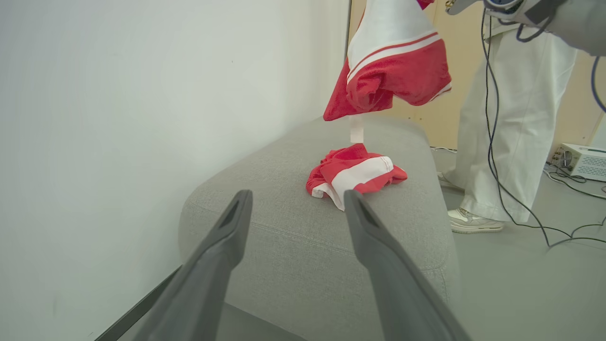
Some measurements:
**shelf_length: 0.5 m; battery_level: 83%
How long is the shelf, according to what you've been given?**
0.5 m

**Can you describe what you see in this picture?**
I see red and white cloths, one lying on a grey padded seat and one held up above it, with my gripper's fingers in front and someone in white trousers standing behind.

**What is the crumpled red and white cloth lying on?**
A grey padded seat

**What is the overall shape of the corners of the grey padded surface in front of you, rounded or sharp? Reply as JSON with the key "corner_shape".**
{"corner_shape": "rounded"}

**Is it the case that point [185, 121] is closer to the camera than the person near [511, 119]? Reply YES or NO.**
YES

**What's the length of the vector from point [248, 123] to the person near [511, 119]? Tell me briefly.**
Roughly 0.859m in a straight line.

